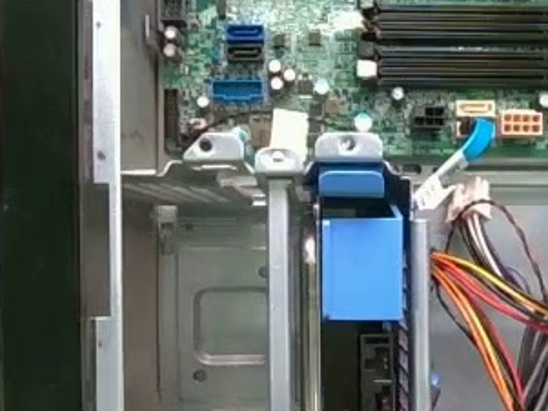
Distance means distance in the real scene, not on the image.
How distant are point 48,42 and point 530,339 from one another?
0.21m

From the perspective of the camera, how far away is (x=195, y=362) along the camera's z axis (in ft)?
1.10

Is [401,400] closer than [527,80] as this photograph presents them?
Yes

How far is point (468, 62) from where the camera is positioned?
0.32 m

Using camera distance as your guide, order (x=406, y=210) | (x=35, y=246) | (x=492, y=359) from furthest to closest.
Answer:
(x=492, y=359) → (x=406, y=210) → (x=35, y=246)

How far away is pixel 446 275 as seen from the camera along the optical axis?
27.7 centimetres

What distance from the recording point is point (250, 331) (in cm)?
33.8

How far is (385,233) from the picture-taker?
18.3 cm

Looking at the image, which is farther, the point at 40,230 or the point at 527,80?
the point at 527,80

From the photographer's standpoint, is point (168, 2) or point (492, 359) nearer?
point (492, 359)

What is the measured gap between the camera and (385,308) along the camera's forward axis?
182mm

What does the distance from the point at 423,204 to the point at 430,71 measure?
7.3 cm

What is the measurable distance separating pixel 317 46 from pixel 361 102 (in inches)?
1.25

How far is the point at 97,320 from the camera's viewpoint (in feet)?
0.57

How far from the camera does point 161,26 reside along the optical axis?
328 mm

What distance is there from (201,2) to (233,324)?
0.15m

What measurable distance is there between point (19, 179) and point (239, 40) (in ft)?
0.56

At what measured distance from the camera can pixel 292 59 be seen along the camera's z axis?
0.33m

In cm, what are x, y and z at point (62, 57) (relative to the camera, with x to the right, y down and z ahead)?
(-4.8, -3.4, 17.3)

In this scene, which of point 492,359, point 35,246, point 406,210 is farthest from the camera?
point 492,359

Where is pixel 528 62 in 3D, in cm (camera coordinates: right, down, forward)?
(11.4, -6.4, 31.5)

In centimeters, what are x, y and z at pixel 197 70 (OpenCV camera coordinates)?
(-3.3, -6.0, 32.9)

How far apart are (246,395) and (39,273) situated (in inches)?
7.26
